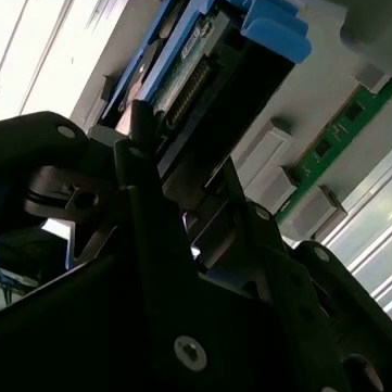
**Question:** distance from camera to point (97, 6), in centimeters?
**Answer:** 25.0 cm

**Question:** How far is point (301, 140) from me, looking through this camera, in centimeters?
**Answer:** 30.5 cm

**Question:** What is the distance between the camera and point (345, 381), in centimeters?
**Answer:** 7.8 cm

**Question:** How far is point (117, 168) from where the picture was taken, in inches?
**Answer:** 4.4 in

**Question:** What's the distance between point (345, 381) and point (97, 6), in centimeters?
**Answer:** 24.1 cm

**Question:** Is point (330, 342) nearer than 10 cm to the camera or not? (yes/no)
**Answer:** yes

